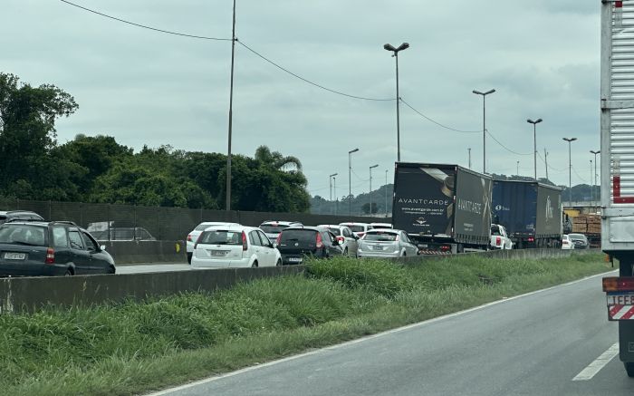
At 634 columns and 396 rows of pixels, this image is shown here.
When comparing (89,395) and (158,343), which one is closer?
(89,395)

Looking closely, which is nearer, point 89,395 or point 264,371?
point 89,395

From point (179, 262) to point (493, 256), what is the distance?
517 inches

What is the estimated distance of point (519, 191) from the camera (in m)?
53.7

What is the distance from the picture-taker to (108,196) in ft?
250

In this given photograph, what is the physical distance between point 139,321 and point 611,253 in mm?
6274

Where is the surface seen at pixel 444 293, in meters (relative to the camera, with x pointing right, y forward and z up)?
(3.04, 23.81, -2.27)

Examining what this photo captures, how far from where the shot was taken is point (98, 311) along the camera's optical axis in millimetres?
12734

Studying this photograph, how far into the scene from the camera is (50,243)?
61.7ft

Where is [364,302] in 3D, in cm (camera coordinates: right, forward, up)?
(99, 2072, -216)

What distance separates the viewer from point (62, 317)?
39.0 ft

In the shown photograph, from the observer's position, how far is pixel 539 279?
34281mm

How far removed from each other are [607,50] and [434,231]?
29.7 metres

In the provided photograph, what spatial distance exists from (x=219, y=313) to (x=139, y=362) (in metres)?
3.87

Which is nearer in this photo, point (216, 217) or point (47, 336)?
point (47, 336)

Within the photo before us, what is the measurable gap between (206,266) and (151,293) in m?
11.2

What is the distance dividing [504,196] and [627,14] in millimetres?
44639

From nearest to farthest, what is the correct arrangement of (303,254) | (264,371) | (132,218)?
(264,371) < (303,254) < (132,218)

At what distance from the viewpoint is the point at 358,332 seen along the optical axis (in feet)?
54.0

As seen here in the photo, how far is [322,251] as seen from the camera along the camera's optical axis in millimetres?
31766

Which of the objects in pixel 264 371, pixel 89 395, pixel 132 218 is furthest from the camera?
pixel 132 218

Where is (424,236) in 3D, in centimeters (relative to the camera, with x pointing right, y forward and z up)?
(427, 3972, -155)

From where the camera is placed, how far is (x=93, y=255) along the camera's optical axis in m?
20.2
